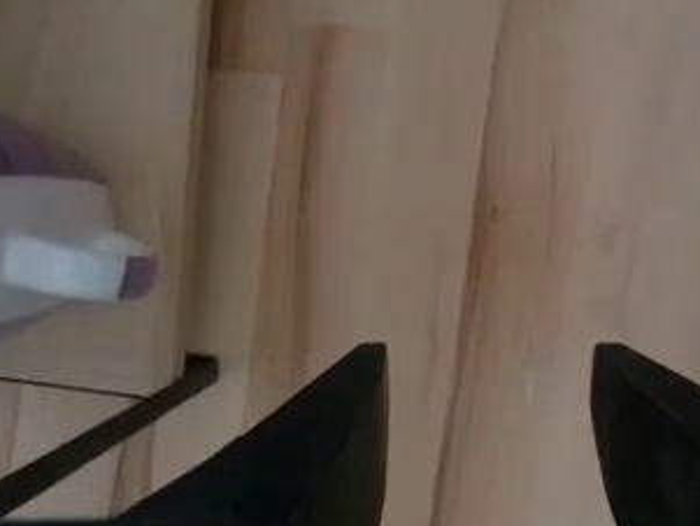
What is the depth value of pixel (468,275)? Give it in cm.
approximately 32.8 centimetres

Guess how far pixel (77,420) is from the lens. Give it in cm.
approximately 36.5 centimetres

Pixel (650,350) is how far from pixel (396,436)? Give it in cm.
approximately 11.8 centimetres

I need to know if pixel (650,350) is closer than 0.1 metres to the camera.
no

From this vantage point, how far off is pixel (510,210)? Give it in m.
approximately 0.323 metres

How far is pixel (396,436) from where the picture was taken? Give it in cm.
approximately 33.9 centimetres

